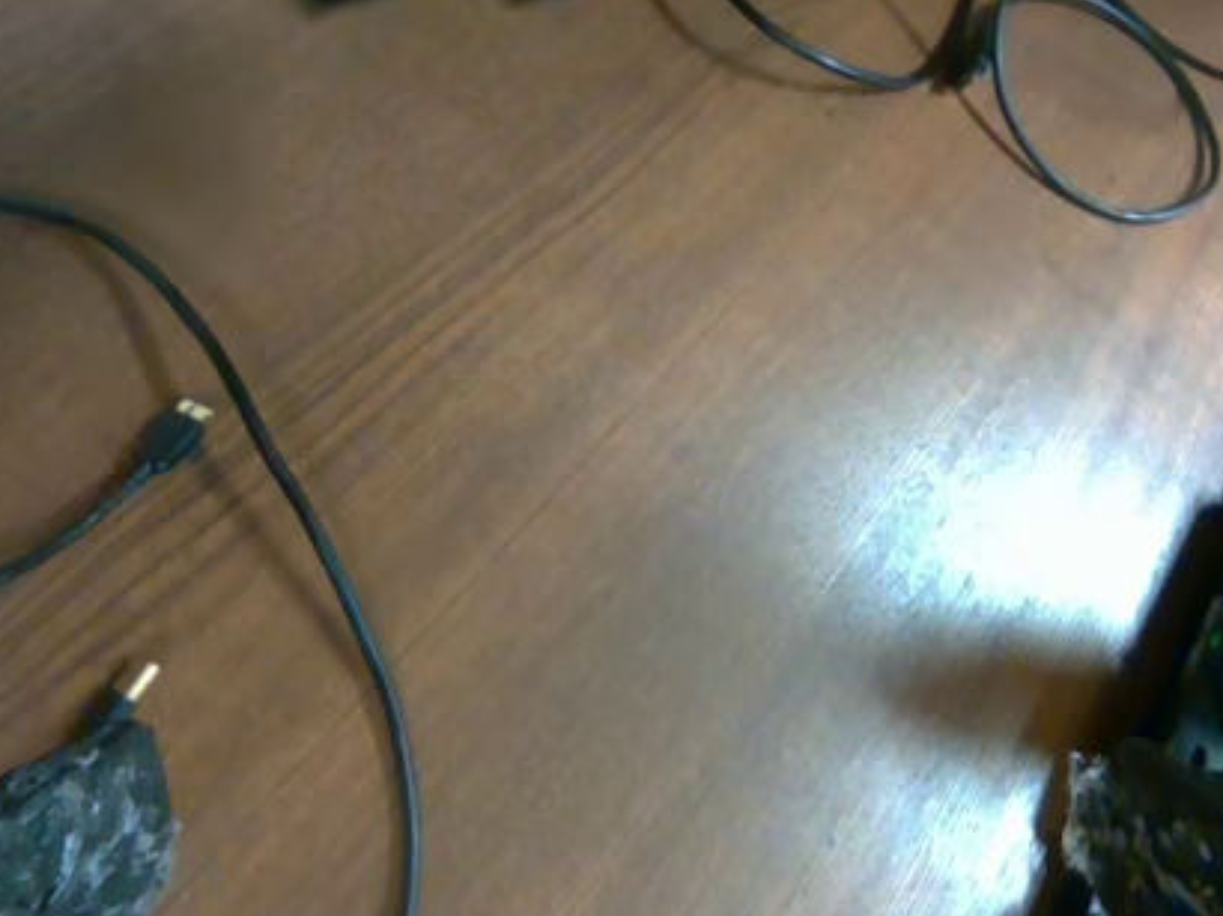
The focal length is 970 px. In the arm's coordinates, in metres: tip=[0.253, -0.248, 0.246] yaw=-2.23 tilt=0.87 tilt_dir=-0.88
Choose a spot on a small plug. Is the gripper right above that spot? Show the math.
Small plug: pixel (174, 434)
Spot straight below the gripper: (450, 817)
Offset right in the picture ≈ -0.107 m
Offset up in the picture ≈ 0.123 m
Picture right, in the arm's axes = (cos(yaw), sin(yaw)) = (cos(-2.23), sin(-2.23)) = (-0.612, -0.790)
Picture up, in the arm's axes = (-sin(yaw), cos(yaw)) = (0.790, -0.612)
Move = offset right * picture right + offset up * picture up = -0.107 * (-0.612, -0.790) + 0.123 * (0.790, -0.612) = (0.163, 0.009) m
Goal = tip + move = (0.253, -0.248) + (0.163, 0.009) = (0.416, -0.239) m
Length of the move = sqrt(0.163^2 + 0.009^2) = 0.163 m
Lined up (within 0.02 m)? 0.163 >= 0.02, so no
